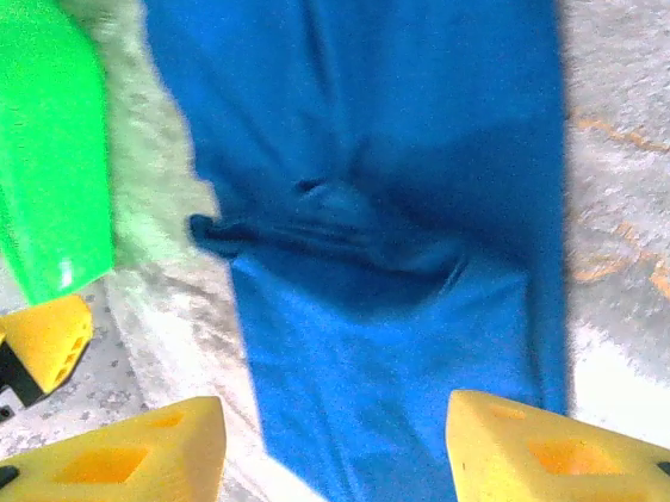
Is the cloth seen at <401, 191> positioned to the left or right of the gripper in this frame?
right
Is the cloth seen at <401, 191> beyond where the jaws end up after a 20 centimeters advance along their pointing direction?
no
